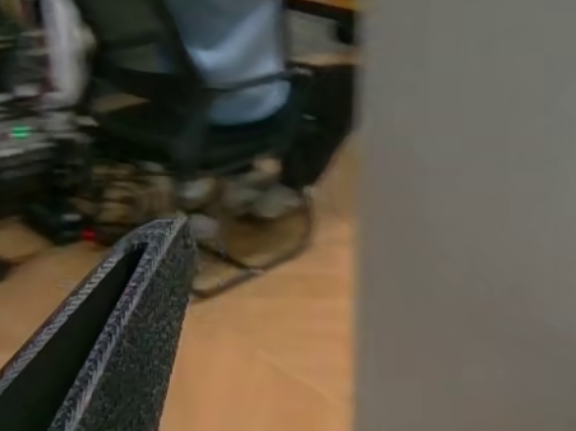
Q1. What's the distance to the point at [3, 241] from the camera position? [m] Answer in JSON.
A1. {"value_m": 3.06}

Q2. What's the distance from my viewpoint to the point at [307, 278]? [m] Answer in JSON.
A2. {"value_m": 2.74}

Q3. What's the depth to the point at [91, 193]? [m] Answer in JSON.
A3. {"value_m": 3.10}

Q4. Estimate depth: the point at [422, 268]. [m] Answer in JSON.
A4. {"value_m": 0.99}

Q5. I want to know how far the point at [247, 68] is from the camera. [m] Answer in JSON.
A5. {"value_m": 2.47}

Q6. Find the distance between the point at [13, 68] and the camera. [m] Answer in JSON.
A6. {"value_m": 3.00}

Q7. What distance separates the point at [478, 353] from the camera? [m] Answer in JSON.
A7. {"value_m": 0.96}

Q8. What's the distance between the point at [478, 353] and the point at [307, 278]? [m] Answer in JSON.
A8. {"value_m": 1.79}

